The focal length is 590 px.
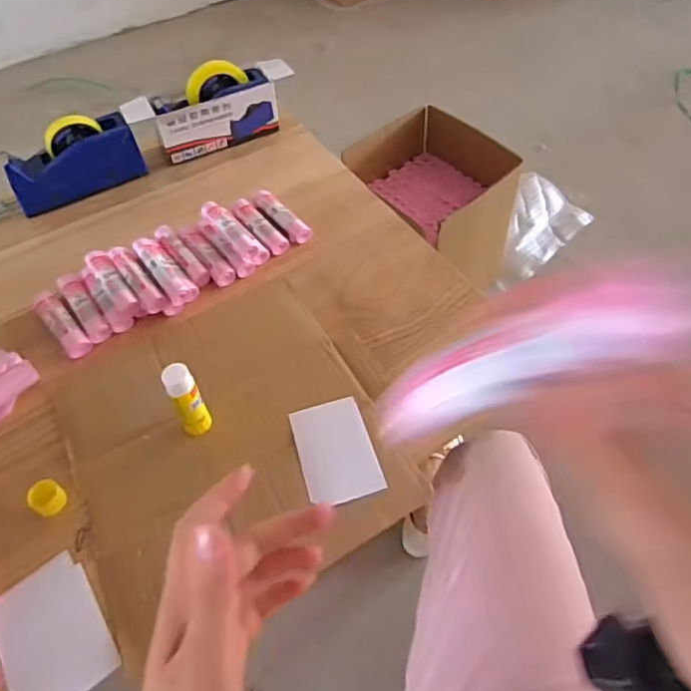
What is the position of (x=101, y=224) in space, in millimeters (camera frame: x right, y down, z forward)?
(-413, -210, 997)

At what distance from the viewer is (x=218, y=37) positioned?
213.6cm

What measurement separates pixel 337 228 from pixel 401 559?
61.3cm

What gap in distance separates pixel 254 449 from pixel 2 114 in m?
2.121

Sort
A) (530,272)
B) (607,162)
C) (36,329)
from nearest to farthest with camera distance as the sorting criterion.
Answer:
1. (36,329)
2. (530,272)
3. (607,162)

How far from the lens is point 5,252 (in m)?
0.952

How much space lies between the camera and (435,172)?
4.470 feet

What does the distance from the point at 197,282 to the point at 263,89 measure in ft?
1.282

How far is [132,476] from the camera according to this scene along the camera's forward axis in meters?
0.713

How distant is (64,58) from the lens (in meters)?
2.220

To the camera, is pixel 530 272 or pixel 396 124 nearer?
pixel 396 124

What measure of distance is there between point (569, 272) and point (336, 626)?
0.943 m

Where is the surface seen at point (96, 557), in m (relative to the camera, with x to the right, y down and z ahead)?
(-0.259, 0.214, 0.670)

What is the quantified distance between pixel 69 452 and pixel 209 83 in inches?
24.84

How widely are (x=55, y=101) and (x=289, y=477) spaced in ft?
7.014

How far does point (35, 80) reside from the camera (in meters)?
2.195

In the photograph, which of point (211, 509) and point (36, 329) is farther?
point (36, 329)

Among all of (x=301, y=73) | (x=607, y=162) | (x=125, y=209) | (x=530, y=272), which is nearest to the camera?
(x=125, y=209)

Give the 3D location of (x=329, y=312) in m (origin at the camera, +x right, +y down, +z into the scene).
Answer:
(-0.021, -0.050, 0.822)

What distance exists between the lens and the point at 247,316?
83.0 cm

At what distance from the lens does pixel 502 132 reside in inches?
71.45

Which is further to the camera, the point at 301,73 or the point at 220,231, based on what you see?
the point at 301,73

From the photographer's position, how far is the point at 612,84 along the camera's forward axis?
1.989m
